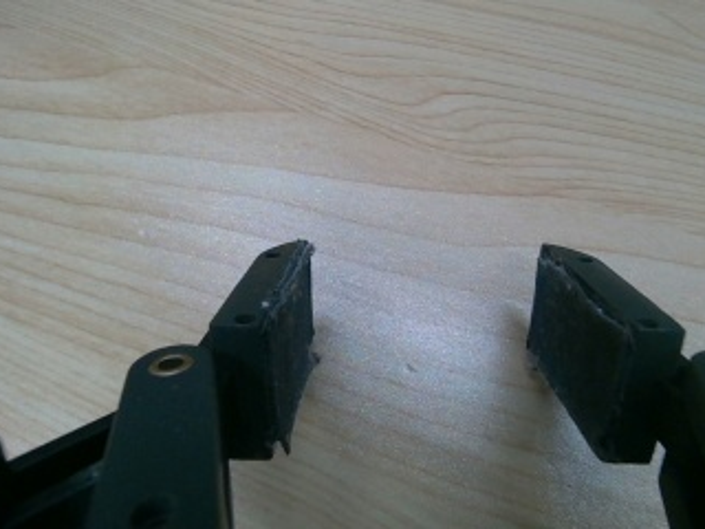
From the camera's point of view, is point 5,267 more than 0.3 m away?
No.
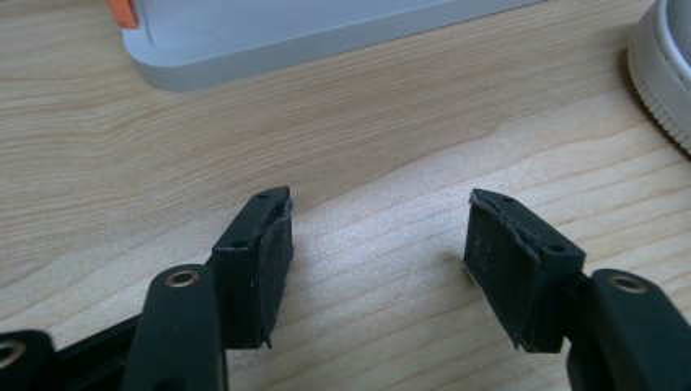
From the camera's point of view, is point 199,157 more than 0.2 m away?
No.
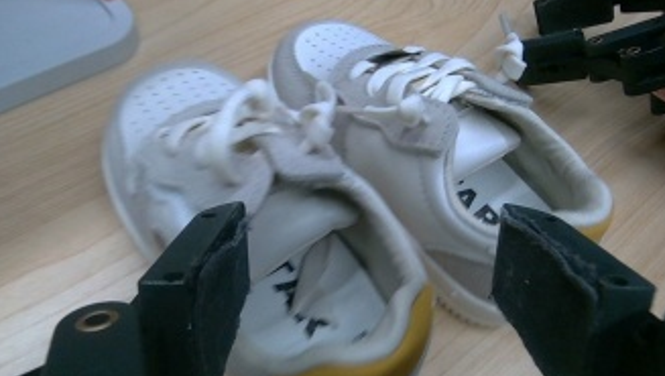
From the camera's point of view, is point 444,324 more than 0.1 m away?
Yes.
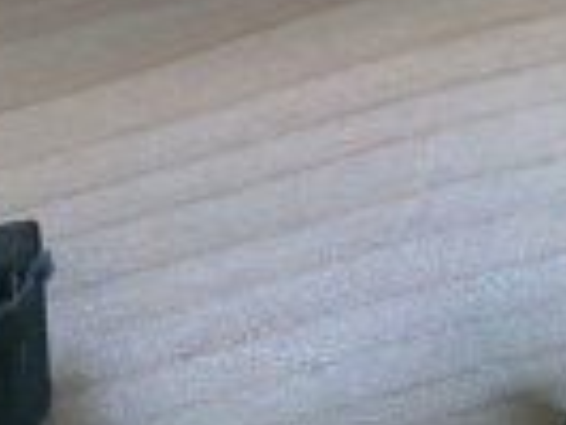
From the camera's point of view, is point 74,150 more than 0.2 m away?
No.
